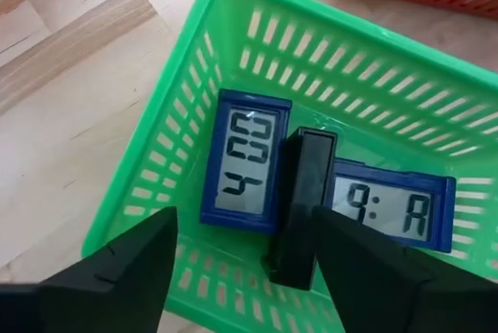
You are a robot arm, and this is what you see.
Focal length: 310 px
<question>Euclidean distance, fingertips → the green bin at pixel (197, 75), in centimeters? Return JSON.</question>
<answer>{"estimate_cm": 5.7}</answer>
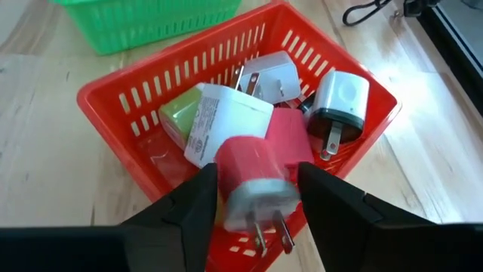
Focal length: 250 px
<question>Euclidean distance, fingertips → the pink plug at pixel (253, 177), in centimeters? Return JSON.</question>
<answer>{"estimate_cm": 1.4}</answer>
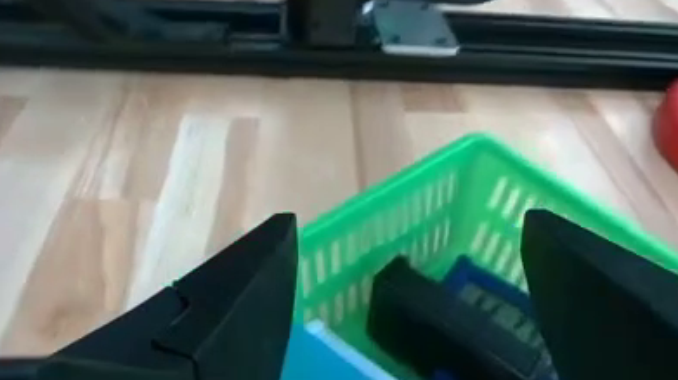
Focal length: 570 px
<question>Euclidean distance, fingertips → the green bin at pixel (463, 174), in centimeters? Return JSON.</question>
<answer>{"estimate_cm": 13.2}</answer>
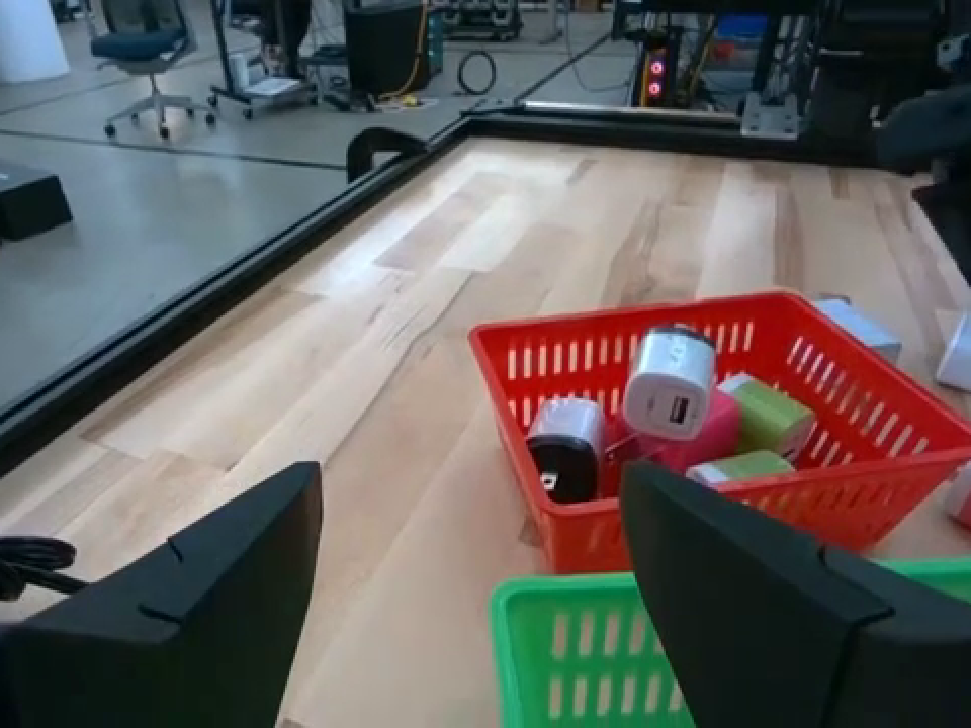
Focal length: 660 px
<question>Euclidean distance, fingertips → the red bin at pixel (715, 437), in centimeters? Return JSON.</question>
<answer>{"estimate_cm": 18.7}</answer>
